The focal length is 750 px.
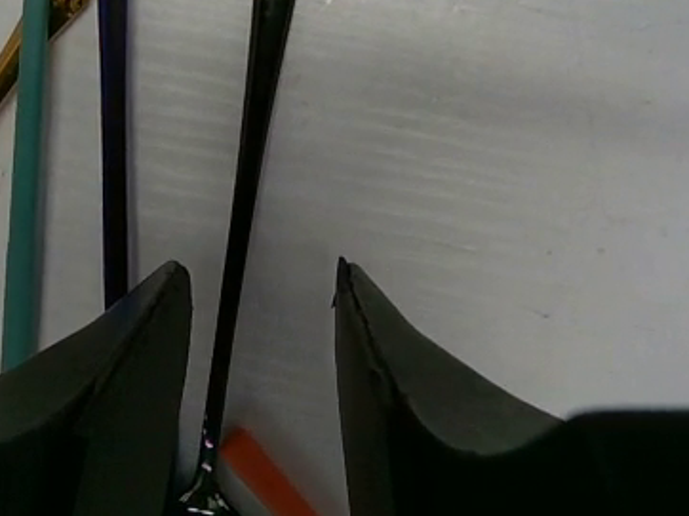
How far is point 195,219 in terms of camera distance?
162 mm

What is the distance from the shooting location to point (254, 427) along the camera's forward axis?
17.9cm

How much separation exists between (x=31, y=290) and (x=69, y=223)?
0.018 m

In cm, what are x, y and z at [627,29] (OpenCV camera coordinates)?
(5.7, -4.7, 15.2)

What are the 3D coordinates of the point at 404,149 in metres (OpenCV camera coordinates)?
(0.013, -0.023, 0.158)

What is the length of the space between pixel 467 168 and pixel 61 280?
93 mm

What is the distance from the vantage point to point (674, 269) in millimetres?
170

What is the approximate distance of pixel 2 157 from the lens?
0.155 m

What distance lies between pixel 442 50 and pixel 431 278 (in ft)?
0.163

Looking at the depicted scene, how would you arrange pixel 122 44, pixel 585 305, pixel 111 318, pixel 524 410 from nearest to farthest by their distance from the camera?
pixel 524 410, pixel 111 318, pixel 122 44, pixel 585 305

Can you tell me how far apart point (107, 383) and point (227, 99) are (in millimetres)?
83

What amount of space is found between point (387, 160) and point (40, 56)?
75 mm

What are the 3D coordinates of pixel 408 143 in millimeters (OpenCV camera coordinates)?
(13, -24, 158)

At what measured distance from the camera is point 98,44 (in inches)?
5.84

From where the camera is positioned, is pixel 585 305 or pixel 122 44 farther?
pixel 585 305

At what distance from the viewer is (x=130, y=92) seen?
0.499 feet

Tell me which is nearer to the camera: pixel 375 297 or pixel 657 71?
pixel 375 297

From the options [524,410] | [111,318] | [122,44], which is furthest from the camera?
[122,44]

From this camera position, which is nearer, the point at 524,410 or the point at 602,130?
the point at 524,410

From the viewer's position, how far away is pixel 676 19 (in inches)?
5.98

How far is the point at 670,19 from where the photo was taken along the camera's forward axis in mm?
152

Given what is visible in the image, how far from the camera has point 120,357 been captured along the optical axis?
0.308ft

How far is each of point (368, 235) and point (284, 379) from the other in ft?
0.131
